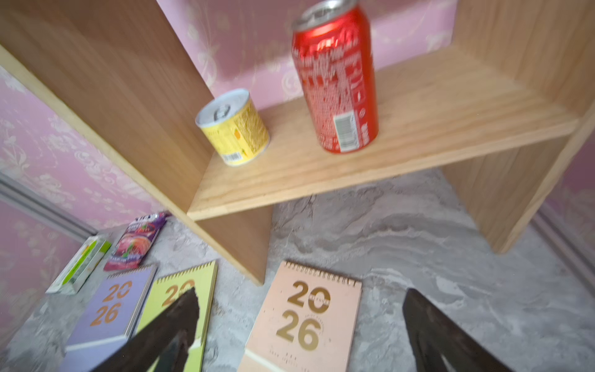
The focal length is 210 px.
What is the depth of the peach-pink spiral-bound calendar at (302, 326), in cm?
32.8
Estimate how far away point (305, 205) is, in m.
0.476
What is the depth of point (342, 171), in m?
0.208
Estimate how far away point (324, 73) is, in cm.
16.1
